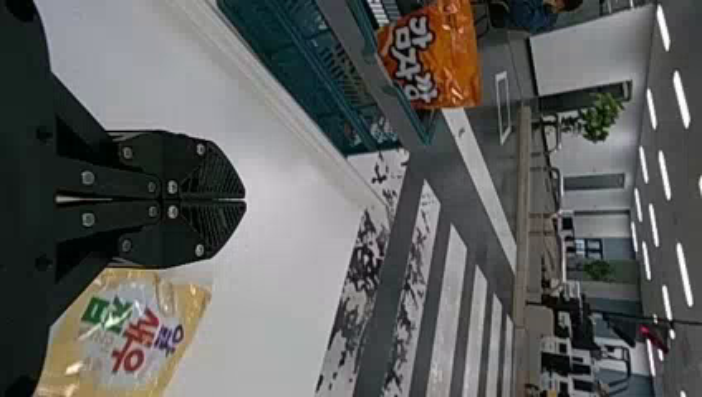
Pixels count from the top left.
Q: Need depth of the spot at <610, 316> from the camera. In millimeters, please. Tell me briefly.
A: Measured from the camera, the spot at <610, 316> is 5205 mm away.
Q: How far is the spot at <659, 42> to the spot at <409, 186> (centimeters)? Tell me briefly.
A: The spot at <659, 42> and the spot at <409, 186> are 822.6 cm apart.
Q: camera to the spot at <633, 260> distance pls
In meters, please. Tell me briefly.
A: Measured from the camera, the spot at <633, 260> is 10.712 m away.
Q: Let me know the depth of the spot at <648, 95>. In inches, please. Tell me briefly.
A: The distance between the lens and the spot at <648, 95> is 325.7 in.
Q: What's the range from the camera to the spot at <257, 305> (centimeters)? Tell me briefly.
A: From the viewpoint of this photo, the spot at <257, 305> is 44.4 cm away.
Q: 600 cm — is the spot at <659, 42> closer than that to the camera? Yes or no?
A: No
